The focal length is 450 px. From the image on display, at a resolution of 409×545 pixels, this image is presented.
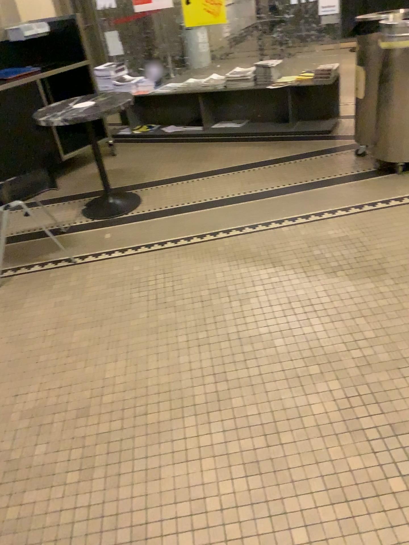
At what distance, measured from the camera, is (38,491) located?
145cm

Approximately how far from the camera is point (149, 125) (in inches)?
189

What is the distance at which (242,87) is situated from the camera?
4.12 metres

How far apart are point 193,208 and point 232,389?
5.37ft

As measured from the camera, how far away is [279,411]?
158cm

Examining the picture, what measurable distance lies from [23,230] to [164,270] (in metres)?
0.86

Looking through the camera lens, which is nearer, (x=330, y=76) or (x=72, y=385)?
(x=72, y=385)

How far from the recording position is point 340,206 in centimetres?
278

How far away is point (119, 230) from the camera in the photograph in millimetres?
2955

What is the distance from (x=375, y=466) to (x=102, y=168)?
2.62 meters

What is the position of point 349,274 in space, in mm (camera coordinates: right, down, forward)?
(706, 39, 2186)

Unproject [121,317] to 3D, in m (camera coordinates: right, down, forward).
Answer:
(-0.39, 0.24, 2.16)

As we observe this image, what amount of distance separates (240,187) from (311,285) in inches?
51.3

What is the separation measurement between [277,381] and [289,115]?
10.5 ft

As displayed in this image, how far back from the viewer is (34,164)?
3648 mm

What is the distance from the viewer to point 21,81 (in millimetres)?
3518

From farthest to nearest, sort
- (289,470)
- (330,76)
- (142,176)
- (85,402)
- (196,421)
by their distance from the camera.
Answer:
(330,76) → (142,176) → (85,402) → (196,421) → (289,470)

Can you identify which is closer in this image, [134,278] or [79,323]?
[79,323]

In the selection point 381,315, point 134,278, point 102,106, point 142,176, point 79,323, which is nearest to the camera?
point 381,315

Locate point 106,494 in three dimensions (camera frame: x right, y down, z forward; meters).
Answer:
(-0.30, 0.71, 1.41)

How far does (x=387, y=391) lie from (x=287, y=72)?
335 centimetres

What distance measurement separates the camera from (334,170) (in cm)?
327

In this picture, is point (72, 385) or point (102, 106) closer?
point (72, 385)
